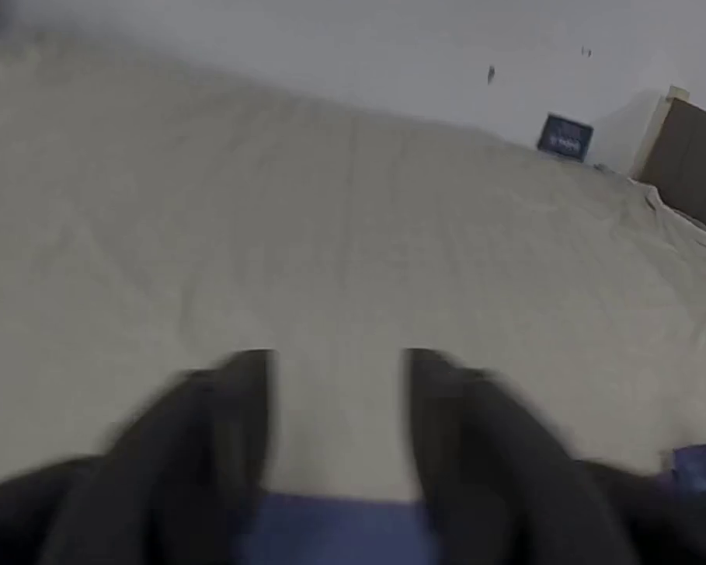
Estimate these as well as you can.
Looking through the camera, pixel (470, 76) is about 109.8 cm away.
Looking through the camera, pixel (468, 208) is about 72.4 cm away.
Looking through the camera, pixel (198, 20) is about 100.3 cm away.
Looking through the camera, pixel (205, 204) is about 52.3 cm away.
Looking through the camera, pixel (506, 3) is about 96.8 cm away.
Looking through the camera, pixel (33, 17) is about 96.4 cm away.
